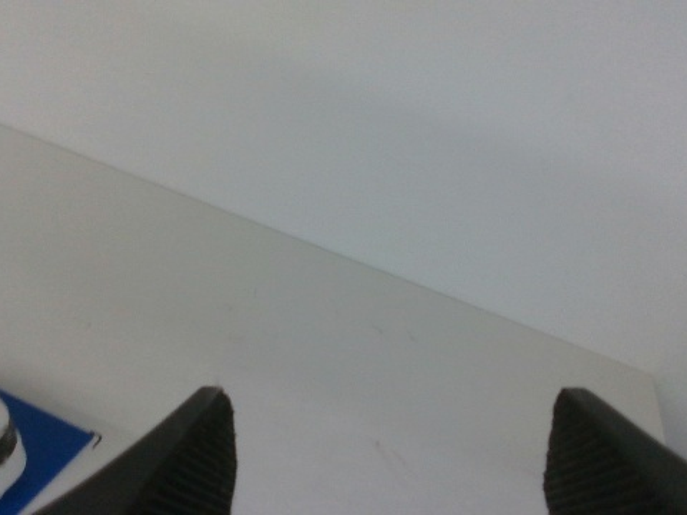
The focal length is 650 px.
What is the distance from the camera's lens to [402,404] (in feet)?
1.64

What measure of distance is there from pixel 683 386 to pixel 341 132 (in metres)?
0.41

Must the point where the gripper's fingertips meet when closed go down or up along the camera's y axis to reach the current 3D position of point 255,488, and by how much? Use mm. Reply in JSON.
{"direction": "down", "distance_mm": 112}

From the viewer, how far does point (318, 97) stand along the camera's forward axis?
571mm

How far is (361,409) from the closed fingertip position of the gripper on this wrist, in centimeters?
37.4

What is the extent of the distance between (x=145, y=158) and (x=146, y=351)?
24.3 cm

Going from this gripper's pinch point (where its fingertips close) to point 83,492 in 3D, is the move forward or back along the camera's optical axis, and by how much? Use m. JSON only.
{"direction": "back", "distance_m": 0.038}

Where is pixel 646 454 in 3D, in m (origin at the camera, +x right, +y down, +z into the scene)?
(0.042, 0.027, 0.089)

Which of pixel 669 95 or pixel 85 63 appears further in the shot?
pixel 85 63

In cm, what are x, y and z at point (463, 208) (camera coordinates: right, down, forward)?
(10.8, -4.5, 58.4)

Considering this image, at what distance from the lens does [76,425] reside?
0.41 m

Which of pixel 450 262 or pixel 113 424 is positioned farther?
pixel 450 262

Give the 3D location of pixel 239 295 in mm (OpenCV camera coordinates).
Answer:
(-89, 33, 559)

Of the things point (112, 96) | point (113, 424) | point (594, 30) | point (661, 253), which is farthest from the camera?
point (112, 96)

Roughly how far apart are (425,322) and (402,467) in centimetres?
17.3

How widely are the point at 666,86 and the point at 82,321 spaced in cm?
47.8

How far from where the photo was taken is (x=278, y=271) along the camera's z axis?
60.3 centimetres

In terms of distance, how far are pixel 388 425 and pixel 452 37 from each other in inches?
12.06

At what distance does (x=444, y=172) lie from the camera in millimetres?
572

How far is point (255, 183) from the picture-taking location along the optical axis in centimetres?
63.0

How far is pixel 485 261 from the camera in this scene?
60.4 centimetres

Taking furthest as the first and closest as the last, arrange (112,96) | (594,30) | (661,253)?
(112,96) → (661,253) → (594,30)

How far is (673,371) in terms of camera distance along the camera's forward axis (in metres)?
0.61

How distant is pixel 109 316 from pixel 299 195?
0.21 m

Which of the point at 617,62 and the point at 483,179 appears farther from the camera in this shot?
the point at 483,179

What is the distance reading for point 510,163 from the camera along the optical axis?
553mm

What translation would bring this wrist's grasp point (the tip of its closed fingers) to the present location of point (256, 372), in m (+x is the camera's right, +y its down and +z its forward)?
(-0.075, 0.055, 0.371)
